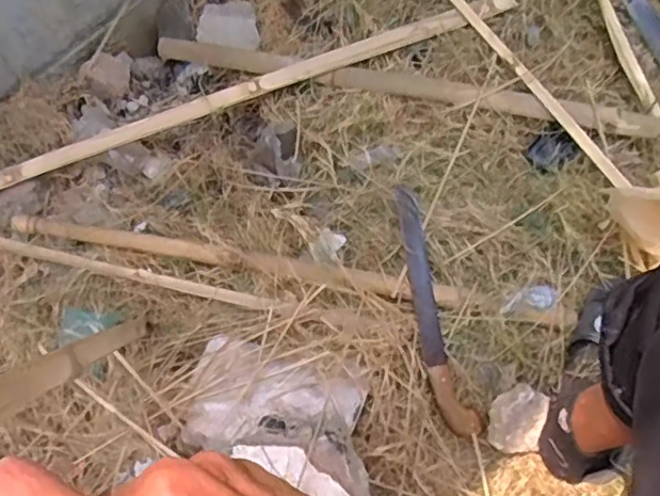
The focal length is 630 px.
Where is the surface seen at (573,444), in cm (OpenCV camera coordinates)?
(26.0, 21.0, 68.0)

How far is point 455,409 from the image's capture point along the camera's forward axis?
0.779 metres

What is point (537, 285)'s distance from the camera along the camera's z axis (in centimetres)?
81.9

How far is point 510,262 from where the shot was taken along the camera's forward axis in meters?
0.838

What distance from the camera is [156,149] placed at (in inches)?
37.63

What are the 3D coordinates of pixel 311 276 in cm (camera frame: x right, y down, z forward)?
(-2.3, 3.6, 80.4)

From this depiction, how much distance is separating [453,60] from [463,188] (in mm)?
202

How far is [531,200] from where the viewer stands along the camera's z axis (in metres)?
0.861

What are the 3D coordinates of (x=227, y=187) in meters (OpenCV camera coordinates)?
(-0.144, -0.086, 0.889)

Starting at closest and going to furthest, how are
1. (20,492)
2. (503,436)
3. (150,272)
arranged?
(20,492)
(503,436)
(150,272)

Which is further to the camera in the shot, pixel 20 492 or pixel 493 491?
pixel 493 491

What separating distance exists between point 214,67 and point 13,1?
0.295m

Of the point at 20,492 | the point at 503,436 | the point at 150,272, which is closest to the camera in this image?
the point at 20,492

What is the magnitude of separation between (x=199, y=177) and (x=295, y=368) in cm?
34.8

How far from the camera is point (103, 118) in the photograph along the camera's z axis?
990 millimetres

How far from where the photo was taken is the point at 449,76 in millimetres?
938

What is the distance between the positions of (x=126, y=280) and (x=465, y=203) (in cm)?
47.1

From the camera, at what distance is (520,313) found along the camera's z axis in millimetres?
803

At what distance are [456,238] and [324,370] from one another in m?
0.268

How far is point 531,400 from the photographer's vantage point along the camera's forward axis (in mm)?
757

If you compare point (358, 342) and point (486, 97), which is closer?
point (358, 342)

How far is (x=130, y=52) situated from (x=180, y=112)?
0.245 metres

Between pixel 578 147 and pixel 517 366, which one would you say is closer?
pixel 517 366
